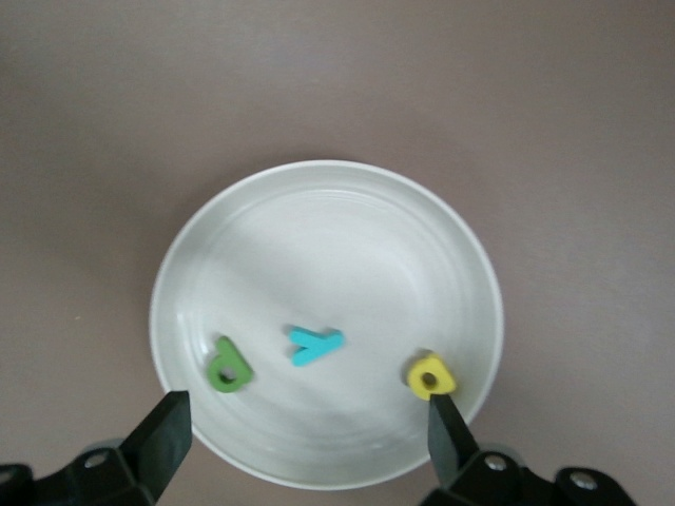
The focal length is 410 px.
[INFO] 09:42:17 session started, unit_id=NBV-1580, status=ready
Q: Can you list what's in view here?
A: A white plate holding green, blue and yellow letter-shaped pieces, with two black gripper fingers at the bottom edge.
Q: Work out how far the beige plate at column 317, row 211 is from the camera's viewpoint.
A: 9.2 in
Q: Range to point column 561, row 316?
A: 10.1 in
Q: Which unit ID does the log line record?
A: NBV-1580
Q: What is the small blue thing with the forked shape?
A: A toy letter Y
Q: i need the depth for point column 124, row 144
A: 9.3 in
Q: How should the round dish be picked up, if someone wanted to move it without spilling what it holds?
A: Keep it level, holding the rim
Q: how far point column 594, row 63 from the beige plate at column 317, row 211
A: 7.0 in
